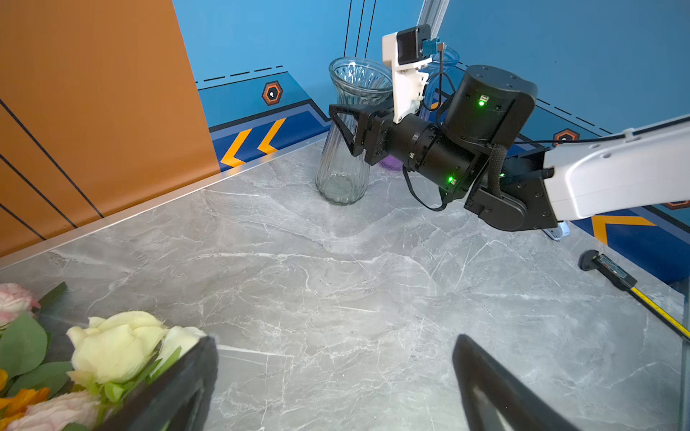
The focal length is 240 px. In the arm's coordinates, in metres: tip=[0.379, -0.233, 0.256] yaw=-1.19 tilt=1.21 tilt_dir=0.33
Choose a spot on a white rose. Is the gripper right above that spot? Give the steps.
White rose: at (116, 344)
Going straight down, the gripper lands at: (309, 412)
Error right in the image ≈ -0.187 m
Error up in the image ≈ 0.039 m
Image right, in the arm's axes = (cos(yaw), sin(yaw)) = (cos(-1.19), sin(-1.19)) = (0.372, -0.928)
Image up, in the arm's axes = (-sin(yaw), cos(yaw)) = (0.928, 0.372)
Move = error right × image right + error up × image up = -0.187 × (0.372, -0.928) + 0.039 × (0.928, 0.372) = (-0.033, 0.188) m
Target = tip + move = (0.379, -0.233) + (-0.033, 0.188) = (0.346, -0.045) m
Length of the move = √((-0.033)² + 0.188²) = 0.191 m
Lined up (within 0.02 m)? 0.191 ≥ 0.02, so no
